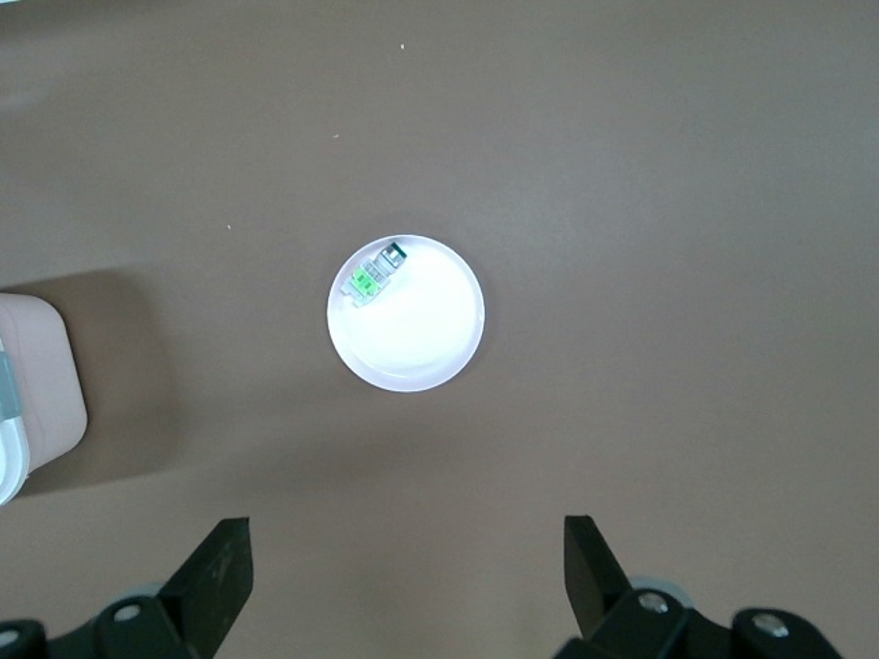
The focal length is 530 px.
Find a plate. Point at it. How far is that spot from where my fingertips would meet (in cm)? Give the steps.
Where the fingertips would meet: pixel (407, 525), depth ≈ 16.4 cm
Plate: pixel (407, 342), depth ≈ 64.2 cm
Ahead = object depth - fingertip depth = 64.2 - 16.4 = 47.8 cm
Right of the fingertips ≈ -3.2 cm
Down from the fingertips ≈ -4.7 cm
Total distance = √(ahead² + right² + down²) = √(47.8² + (-3.2)² + (-4.7)²) = 48.1 cm
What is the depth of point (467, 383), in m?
0.647
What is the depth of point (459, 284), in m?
0.636
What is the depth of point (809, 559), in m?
0.665
